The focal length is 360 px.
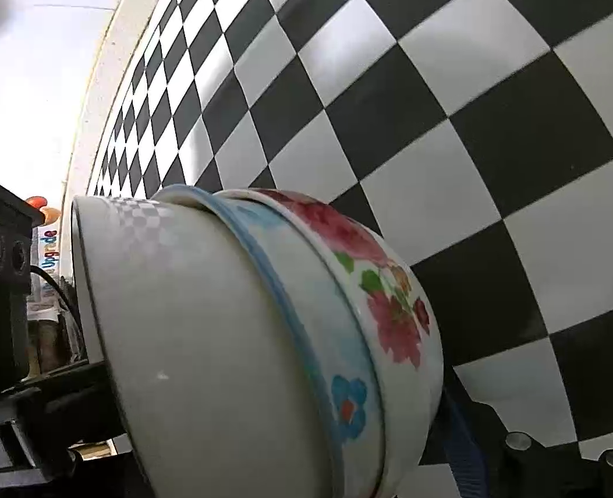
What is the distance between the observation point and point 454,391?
0.091 metres

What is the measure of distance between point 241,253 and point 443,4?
98 mm

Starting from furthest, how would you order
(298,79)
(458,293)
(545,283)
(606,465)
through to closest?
(298,79) → (458,293) → (545,283) → (606,465)

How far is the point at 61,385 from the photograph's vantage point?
66mm

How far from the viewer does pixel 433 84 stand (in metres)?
0.097

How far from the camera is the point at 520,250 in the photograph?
3.30 inches

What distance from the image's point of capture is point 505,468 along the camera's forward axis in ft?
0.200

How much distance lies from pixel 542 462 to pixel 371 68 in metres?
0.128

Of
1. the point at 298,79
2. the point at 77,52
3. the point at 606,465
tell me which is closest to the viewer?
the point at 606,465

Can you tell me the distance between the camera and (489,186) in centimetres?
8.9

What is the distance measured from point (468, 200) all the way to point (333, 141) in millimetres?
56

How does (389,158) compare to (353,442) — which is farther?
(389,158)

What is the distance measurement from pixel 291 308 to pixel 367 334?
0.019 metres

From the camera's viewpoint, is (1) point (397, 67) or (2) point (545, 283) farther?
(1) point (397, 67)

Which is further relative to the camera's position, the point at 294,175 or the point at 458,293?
the point at 294,175

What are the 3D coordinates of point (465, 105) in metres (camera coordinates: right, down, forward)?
(0.045, -0.043, 0.091)

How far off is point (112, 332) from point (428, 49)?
0.368ft

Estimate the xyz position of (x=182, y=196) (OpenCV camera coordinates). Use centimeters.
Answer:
(-3.3, -1.4, 9.2)

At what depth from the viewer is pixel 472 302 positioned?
0.096m

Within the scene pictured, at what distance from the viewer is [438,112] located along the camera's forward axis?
0.098 m

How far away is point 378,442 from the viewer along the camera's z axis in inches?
2.82

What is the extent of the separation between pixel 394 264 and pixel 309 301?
0.036 metres

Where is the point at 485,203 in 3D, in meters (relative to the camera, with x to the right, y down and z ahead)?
(0.049, -0.013, 0.091)
